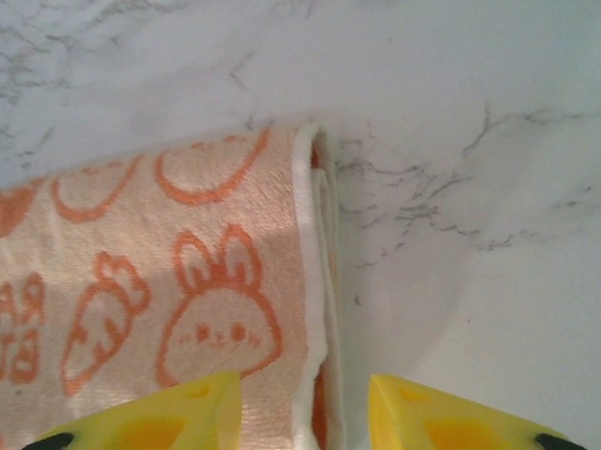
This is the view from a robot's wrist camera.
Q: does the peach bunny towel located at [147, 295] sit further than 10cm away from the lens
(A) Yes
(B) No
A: (A) Yes
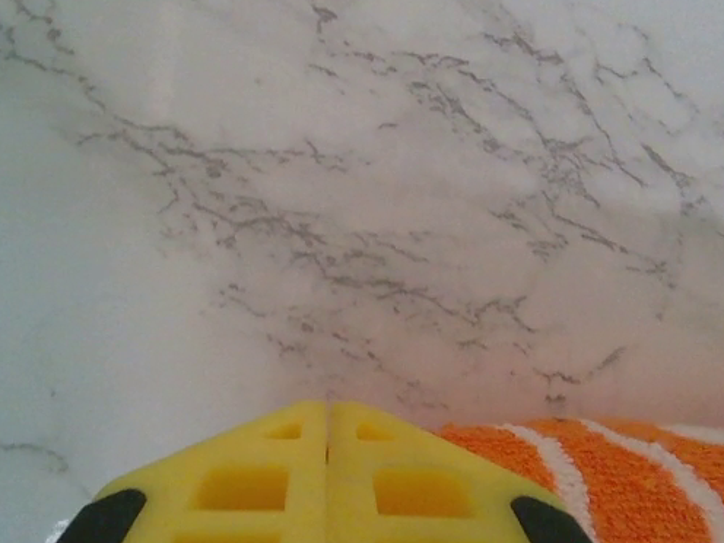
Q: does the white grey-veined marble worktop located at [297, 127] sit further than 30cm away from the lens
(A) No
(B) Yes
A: (A) No
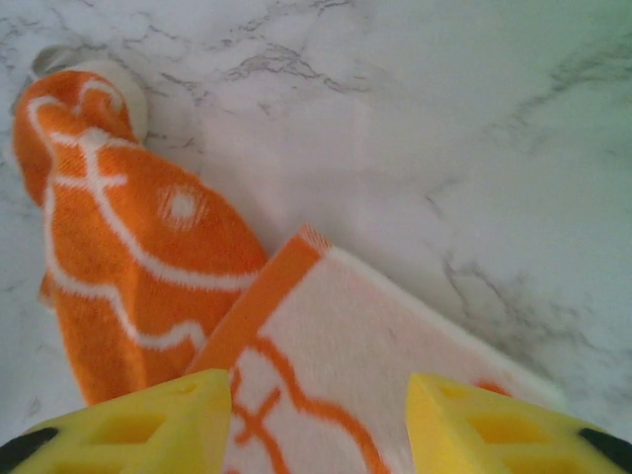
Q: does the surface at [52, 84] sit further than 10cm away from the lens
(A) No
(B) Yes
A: (B) Yes
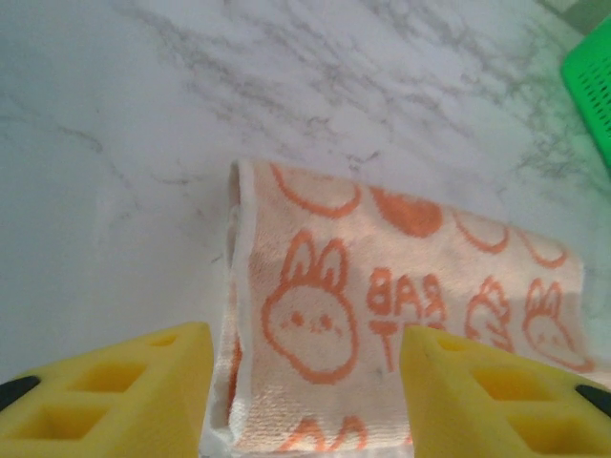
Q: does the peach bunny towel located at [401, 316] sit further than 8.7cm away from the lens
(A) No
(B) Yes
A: (B) Yes
